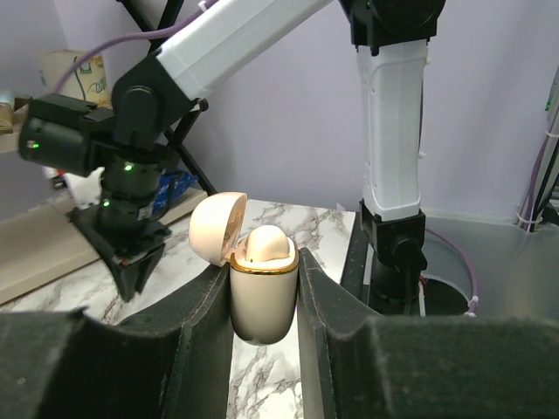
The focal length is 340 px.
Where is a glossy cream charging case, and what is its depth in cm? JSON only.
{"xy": [263, 261], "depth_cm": 10.9}
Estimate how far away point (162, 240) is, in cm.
41.7
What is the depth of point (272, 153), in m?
0.780
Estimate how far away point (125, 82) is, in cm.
30.2
